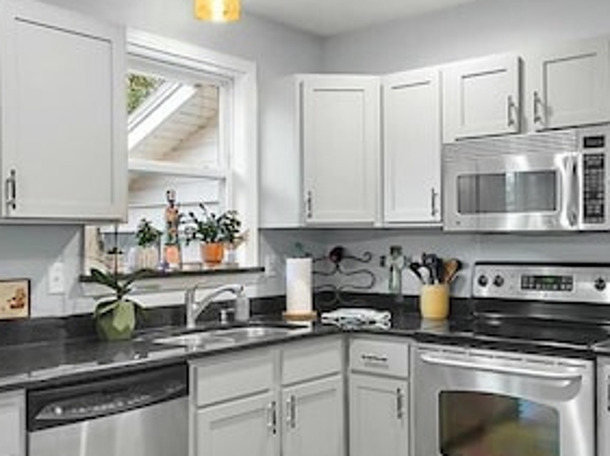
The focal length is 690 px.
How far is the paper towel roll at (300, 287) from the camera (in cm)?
376.0
